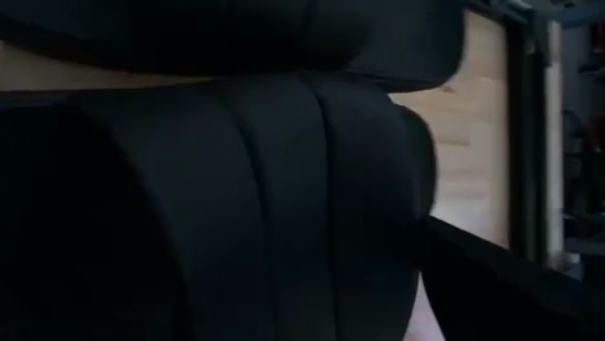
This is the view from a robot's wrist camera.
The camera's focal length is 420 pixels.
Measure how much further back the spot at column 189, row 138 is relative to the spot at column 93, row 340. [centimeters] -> 4.5 centimeters
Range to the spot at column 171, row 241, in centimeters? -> 8.4 centimeters
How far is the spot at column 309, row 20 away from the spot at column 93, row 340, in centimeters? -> 11.1 centimeters
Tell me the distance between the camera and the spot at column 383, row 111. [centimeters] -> 12.0 centimeters
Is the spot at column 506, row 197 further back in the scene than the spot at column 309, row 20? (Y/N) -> Y
